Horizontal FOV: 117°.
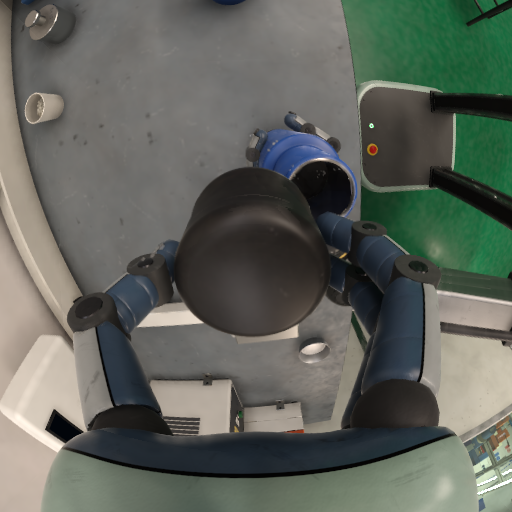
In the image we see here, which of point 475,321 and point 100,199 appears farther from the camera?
point 100,199

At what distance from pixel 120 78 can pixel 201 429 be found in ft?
2.59

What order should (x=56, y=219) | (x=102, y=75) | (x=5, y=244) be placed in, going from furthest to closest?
(x=56, y=219) > (x=5, y=244) > (x=102, y=75)

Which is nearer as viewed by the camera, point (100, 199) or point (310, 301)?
point (310, 301)

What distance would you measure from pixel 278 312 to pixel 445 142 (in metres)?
1.24

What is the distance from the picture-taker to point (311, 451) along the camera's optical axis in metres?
0.03

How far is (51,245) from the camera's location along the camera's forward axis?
1.403ft

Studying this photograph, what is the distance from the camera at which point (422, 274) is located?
2.64 inches

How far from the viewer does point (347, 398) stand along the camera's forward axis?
40.09 inches

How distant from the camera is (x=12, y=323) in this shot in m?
0.32

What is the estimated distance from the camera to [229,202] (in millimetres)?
92

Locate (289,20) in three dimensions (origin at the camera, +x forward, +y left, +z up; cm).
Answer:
(26.7, -5.3, 36.9)

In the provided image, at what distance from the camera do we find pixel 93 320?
0.07 meters

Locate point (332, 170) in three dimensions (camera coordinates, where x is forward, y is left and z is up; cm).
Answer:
(19.2, -6.3, 7.1)

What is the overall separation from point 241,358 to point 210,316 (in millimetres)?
584

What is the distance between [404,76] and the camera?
0.89m

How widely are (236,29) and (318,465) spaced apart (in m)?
0.46

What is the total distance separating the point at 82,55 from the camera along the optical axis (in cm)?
26.4

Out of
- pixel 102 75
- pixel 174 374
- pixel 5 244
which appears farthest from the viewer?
pixel 174 374

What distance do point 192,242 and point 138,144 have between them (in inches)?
14.67

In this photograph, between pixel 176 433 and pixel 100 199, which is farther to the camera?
pixel 176 433

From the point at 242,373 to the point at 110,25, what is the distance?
87.8 cm

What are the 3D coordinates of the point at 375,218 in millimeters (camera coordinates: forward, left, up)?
(1297, -677, 212)
